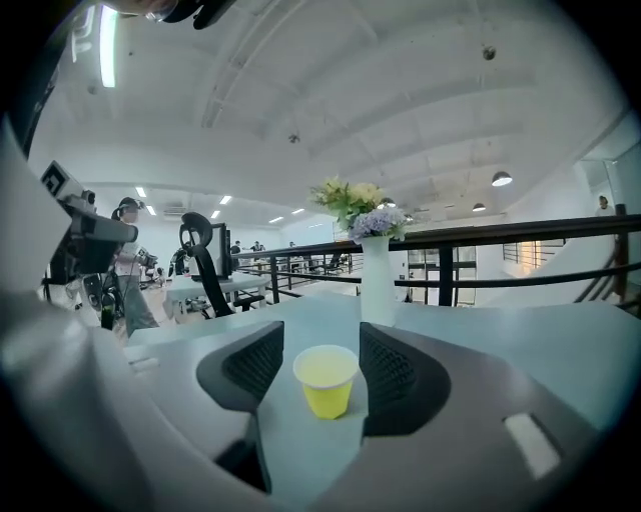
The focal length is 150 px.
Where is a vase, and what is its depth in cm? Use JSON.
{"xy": [377, 304], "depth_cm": 36.6}
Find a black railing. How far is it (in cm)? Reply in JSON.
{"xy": [446, 240], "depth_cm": 53.0}
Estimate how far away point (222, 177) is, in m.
2.352
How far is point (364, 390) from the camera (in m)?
0.176
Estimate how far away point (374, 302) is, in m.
0.371
